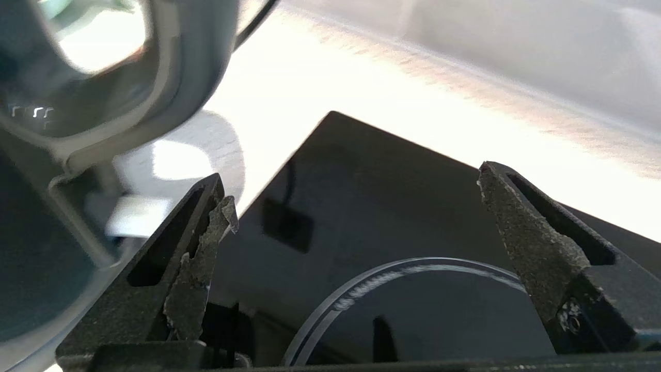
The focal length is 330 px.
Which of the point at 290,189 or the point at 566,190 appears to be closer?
the point at 290,189

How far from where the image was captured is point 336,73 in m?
0.287

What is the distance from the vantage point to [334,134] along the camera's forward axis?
0.239 m

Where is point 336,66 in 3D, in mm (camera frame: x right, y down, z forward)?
(5, -105, 289)

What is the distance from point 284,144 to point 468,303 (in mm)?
143

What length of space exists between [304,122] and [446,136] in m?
0.111

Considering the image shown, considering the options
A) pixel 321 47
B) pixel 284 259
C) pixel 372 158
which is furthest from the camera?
pixel 321 47

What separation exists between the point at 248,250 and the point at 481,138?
200mm

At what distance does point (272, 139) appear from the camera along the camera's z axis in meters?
0.226

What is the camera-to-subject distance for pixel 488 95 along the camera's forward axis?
0.272 m

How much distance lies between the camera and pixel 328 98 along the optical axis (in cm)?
26.7

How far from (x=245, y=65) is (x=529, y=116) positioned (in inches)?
9.17

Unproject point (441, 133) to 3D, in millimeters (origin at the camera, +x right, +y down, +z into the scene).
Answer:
(87, -44, 265)

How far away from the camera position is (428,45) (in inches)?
10.58

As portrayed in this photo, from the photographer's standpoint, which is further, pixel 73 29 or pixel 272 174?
pixel 73 29

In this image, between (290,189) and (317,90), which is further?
(317,90)

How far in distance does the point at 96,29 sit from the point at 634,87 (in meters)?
0.417

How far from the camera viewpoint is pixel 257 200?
187 mm

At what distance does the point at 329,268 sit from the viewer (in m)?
0.171

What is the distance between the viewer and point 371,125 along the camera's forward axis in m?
0.254

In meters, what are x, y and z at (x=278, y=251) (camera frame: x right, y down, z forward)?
(-0.027, 0.032, 0.171)

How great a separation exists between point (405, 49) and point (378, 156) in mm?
107

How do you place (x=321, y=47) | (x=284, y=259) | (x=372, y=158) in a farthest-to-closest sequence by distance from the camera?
(x=321, y=47), (x=372, y=158), (x=284, y=259)
